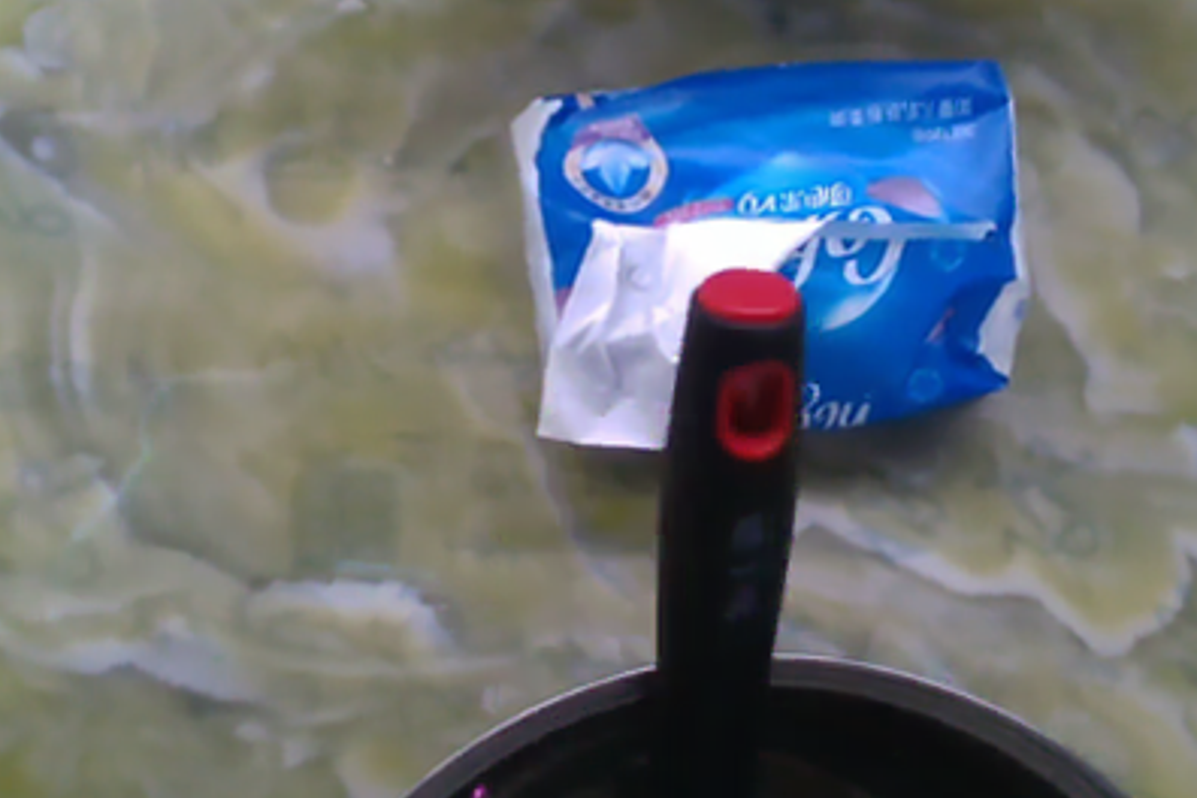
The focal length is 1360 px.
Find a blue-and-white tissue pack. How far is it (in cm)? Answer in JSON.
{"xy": [814, 170], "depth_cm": 39.7}
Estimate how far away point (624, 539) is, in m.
0.428
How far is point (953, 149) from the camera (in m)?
0.399
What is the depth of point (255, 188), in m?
0.421
